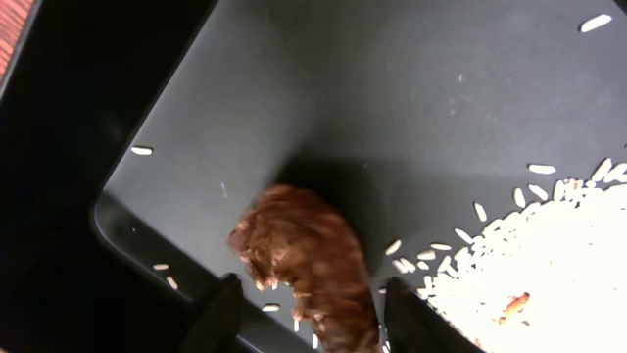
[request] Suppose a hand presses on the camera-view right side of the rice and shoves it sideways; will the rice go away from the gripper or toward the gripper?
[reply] toward the gripper
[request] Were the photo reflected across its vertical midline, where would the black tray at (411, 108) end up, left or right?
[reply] left
